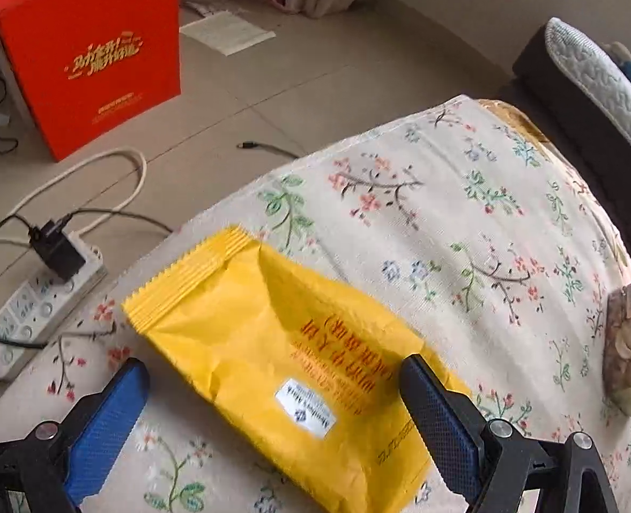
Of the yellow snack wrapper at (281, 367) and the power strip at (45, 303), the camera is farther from the power strip.
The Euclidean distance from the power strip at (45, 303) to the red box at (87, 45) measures three hundred forty millimetres.
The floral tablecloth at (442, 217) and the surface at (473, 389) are ninety-one millimetres apart.
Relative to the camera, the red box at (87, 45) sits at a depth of two hundred ninety millimetres.
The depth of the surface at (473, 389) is one hundred thirty-five millimetres.
